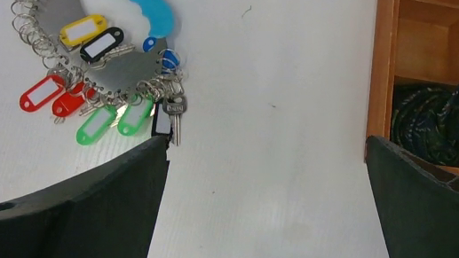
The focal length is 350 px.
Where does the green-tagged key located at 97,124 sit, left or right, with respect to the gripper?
Left
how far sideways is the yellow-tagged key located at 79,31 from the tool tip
Left by 19.6cm
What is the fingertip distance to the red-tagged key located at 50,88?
30.3cm
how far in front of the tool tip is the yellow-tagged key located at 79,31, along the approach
20.1cm
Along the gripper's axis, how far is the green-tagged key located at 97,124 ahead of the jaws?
12.3cm
